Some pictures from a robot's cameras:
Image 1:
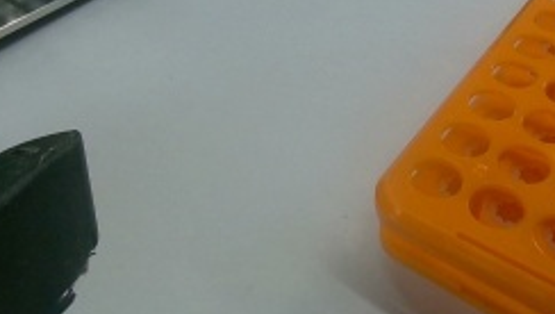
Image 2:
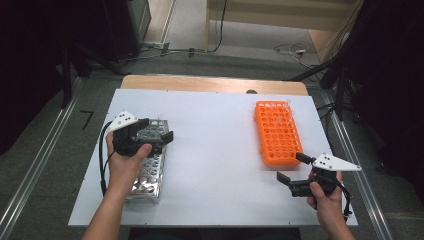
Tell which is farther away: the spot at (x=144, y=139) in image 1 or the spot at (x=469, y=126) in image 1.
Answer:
the spot at (x=144, y=139) in image 1
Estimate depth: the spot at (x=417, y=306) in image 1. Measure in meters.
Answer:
0.193m
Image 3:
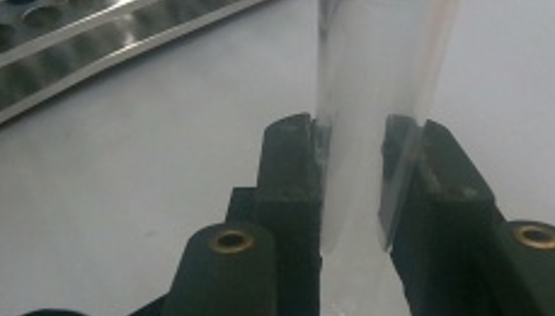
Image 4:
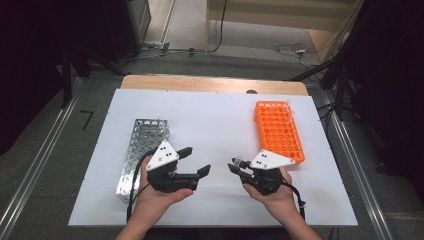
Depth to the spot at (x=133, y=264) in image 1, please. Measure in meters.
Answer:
0.228m
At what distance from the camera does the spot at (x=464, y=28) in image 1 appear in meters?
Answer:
0.309m
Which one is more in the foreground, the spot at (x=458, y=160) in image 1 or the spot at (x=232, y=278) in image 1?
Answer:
the spot at (x=458, y=160) in image 1
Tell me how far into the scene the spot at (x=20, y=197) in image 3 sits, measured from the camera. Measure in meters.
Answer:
0.251m
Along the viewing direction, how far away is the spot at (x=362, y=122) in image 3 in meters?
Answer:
0.074m
